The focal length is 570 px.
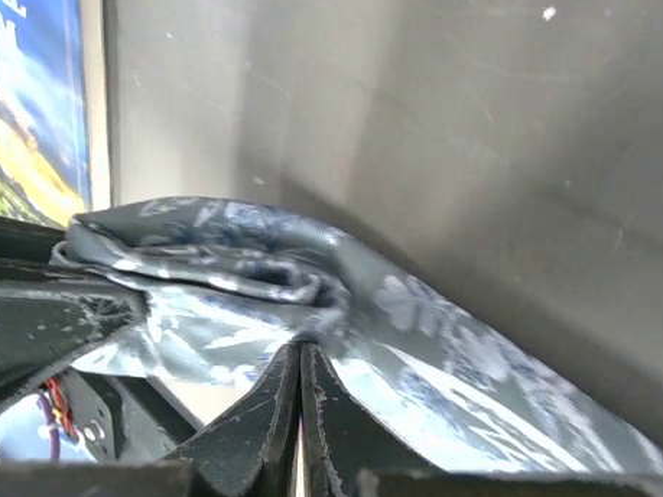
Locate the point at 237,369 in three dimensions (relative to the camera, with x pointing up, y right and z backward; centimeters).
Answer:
(-3.2, -2.5, -14.8)

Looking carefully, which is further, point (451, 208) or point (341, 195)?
point (341, 195)

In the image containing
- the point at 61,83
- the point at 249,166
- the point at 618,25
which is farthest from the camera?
the point at 61,83

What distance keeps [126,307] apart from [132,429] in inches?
8.85

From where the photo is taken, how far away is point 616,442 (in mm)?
114

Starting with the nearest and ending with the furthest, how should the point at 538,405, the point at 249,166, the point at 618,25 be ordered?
the point at 618,25 < the point at 538,405 < the point at 249,166

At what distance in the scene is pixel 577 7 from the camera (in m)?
0.10

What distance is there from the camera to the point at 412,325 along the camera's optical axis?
0.14 meters

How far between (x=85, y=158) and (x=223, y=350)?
0.11m

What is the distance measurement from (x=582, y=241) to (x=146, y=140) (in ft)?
0.49

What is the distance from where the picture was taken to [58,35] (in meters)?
0.19

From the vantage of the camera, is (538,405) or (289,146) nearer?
(538,405)

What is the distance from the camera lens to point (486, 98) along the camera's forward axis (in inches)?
4.46

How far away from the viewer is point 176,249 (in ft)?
0.46

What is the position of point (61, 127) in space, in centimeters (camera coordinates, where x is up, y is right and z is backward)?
(4.7, -10.5, -21.7)

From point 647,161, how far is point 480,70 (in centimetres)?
3.5

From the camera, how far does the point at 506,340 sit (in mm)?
128

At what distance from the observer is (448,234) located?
131 millimetres

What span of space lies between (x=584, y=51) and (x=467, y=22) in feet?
0.07

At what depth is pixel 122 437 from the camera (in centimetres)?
34.1

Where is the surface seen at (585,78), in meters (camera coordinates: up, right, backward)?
(0.029, 0.044, -0.100)

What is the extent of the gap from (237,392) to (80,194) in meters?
0.10

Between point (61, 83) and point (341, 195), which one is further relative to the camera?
point (61, 83)
